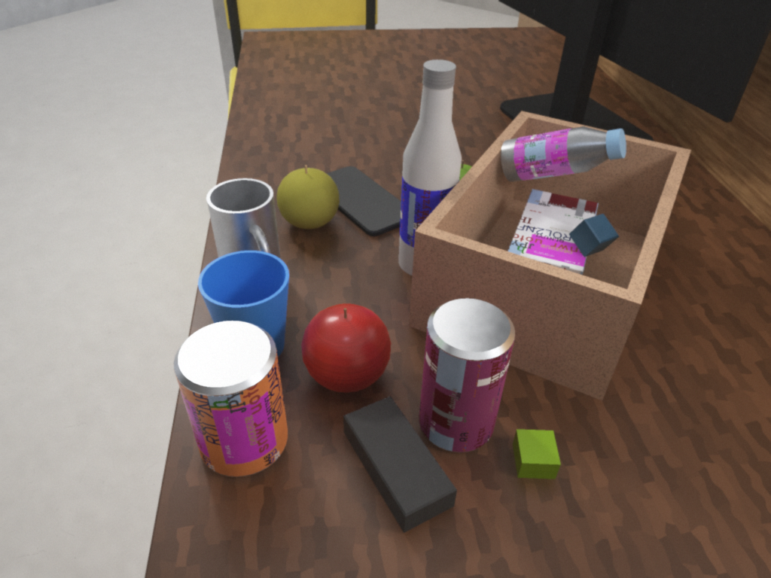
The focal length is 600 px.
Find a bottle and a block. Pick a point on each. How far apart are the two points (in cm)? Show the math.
Bottle: pixel (560, 153), depth ~ 63.0 cm
Block: pixel (536, 454), depth ~ 48.4 cm
Gap in the image plane ~ 28.3 cm
Depth gap = 63.0 - 48.4 = 14.6 cm
Distance = sqrt(gap in the image plane**2 + depth gap**2) = sqrt(28.3**2 + 14.6**2) = 31.8 cm
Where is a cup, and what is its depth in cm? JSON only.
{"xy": [248, 287], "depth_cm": 58.7}
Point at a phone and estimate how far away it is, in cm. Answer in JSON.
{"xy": [366, 202], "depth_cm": 78.7}
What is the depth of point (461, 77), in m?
1.144
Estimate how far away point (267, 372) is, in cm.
43.1
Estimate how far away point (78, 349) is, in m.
1.500
